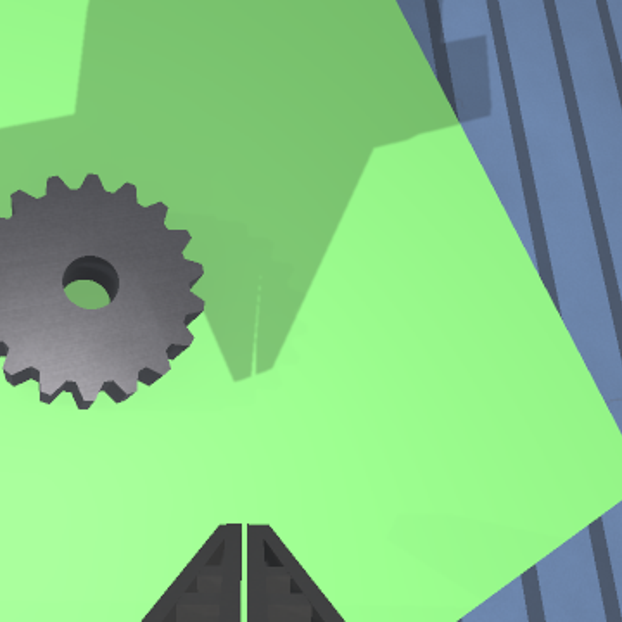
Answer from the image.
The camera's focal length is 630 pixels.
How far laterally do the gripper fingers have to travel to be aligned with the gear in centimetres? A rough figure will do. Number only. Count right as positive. -3
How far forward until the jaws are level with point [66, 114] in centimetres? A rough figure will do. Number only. 5
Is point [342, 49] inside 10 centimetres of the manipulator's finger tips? No.
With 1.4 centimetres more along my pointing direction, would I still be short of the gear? Yes.
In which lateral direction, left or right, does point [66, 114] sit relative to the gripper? left
